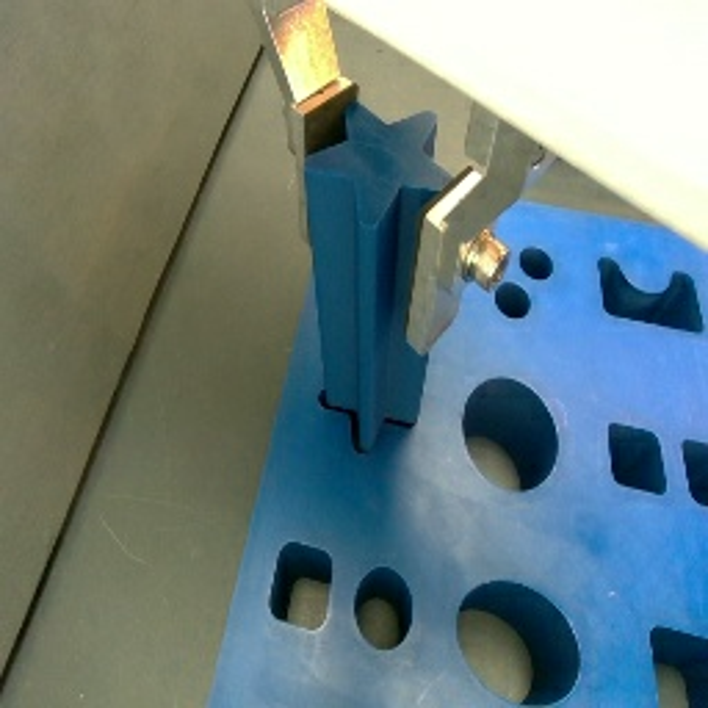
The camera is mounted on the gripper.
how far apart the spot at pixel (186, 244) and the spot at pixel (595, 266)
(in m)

0.270m.

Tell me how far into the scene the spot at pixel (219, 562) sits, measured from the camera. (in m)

0.226m.

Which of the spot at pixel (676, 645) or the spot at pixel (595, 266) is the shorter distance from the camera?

The spot at pixel (676, 645).

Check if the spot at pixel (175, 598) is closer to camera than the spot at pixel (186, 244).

Yes.

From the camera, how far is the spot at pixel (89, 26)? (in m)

0.289m.

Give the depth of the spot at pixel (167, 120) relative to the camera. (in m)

0.324m.

